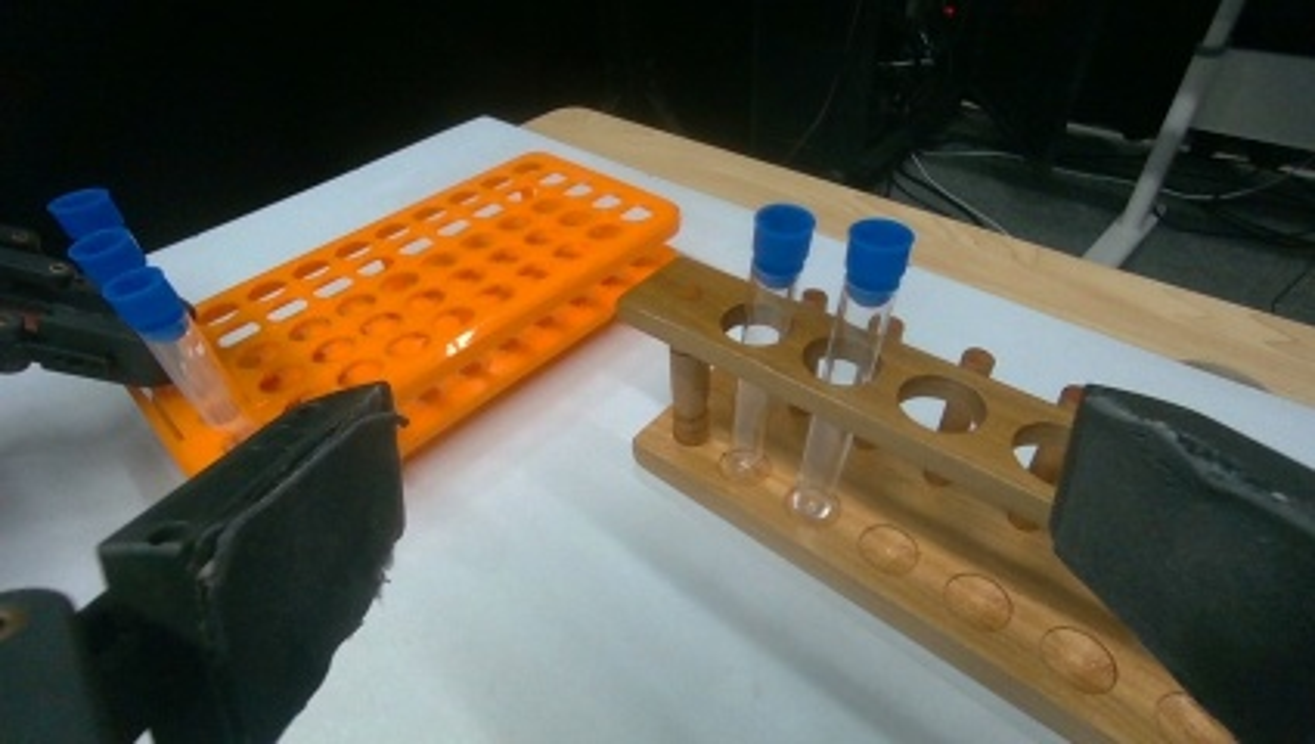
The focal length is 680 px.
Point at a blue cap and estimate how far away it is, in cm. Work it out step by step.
Location: (783, 221)
Opposite edges: (784, 206), (784, 286)
Apparent size = 286 - 206 = 80 px
True size ≈ 2.2 cm
Distance from the camera = focal length × true size / apparent size = 680 × 2.2 / 80 = 18.7 cm
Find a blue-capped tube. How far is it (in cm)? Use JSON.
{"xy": [879, 237], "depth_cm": 17.1}
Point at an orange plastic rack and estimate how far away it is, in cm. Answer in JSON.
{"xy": [445, 299], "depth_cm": 30.0}
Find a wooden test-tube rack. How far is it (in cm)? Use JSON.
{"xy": [928, 550], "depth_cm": 22.7}
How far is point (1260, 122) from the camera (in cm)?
126.7
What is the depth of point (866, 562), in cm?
22.5
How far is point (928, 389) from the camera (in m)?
0.192
